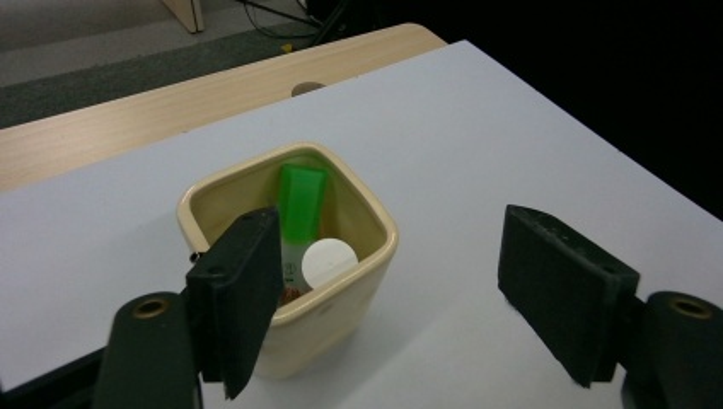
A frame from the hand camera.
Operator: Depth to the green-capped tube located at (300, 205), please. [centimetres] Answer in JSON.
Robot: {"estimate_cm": 19.5}
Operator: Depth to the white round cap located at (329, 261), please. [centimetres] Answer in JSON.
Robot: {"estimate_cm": 17.5}
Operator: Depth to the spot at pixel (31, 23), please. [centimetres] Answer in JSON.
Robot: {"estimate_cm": 141.9}
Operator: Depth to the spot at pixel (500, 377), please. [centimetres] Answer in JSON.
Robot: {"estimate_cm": 25.4}
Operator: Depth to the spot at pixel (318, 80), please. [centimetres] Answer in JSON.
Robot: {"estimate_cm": 45.1}
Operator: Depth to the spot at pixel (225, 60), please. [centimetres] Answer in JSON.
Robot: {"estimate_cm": 146.9}
